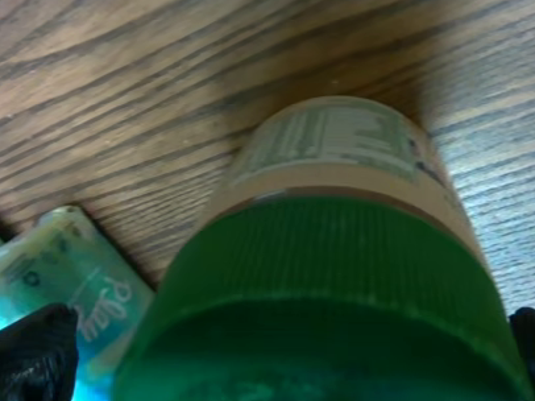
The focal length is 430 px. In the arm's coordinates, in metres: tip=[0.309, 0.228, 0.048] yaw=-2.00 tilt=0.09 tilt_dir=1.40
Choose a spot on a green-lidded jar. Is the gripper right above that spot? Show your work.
Green-lidded jar: at (327, 310)
Spot straight below the gripper: (316, 205)
Offset right in the image ≈ 0.006 m
Offset up in the image ≈ 0.035 m, ignoring height (the point only appears below the landing spot because of the viewpoint)
Image right, in the arm's axes = (cos(yaw), sin(yaw)) = (cos(-2.00), sin(-2.00)) = (-0.416, -0.909)
Image up, in the arm's axes = (-sin(yaw), cos(yaw)) = (0.909, -0.416)
Move = offset right * image right + offset up * image up = 0.006 * (-0.416, -0.909) + 0.035 * (0.909, -0.416) = (0.029, -0.020) m
Target = tip + move = (0.309, 0.228) + (0.029, -0.020) = (0.338, 0.208) m
Distance to move = sqrt(0.029^2 + (-0.020)^2) = 0.035 m
Lined up (within 0.02 m)? 0.035 >= 0.02, so no
